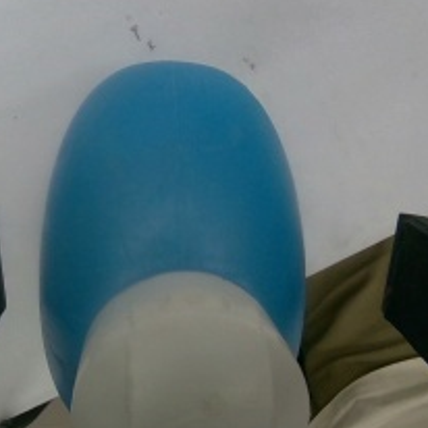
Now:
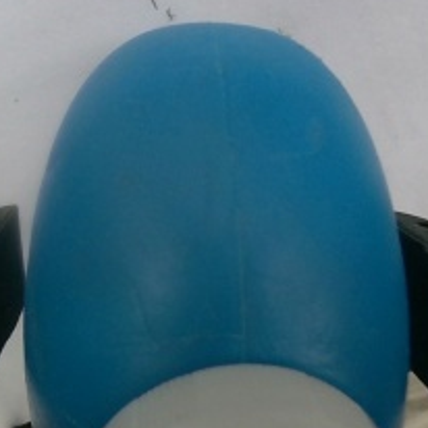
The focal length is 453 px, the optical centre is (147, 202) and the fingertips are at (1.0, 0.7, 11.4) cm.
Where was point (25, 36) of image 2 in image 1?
[25, 62]
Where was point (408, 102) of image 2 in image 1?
[356, 122]
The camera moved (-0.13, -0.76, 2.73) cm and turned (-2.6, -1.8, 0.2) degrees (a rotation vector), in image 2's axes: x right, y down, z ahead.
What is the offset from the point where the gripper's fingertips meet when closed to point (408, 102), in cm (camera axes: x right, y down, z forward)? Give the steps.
Same point in image 1: (356, 122)
Lens distortion: small
With the camera's turn undone = (356, 122) rotated by (2.6, 1.8, -0.2) degrees = (375, 98)
Parallax in x = 375 − 408 = -33 px
Pixels from centre = 375 − 147 = 228 px
Depth = (focal length × move right − pixels from centre × move ahead) / parallax = (453 × (-0.13) − 228 × 2.73) / (-33) = (-58.89 − 622.44) / (-33) = -681.33 / (-33) = 20.6 cm
Right of the camera = (x − centre x) × depth / focal length = (408 − 147) × 20.6 / 453 = 11.9 cm
Down from the camera = (y − centre y) × depth / focal length = (102 − 202) × 20.6 / 453 = -4.5 cm
From the fingertips = (right, down, depth) − fingertips = (11.9, -4.5, 20.6) − (1.0, 0.7, 11.4) = (10.9, -5.2, 9.2) cm
Would closing now pinch that exact spot? no
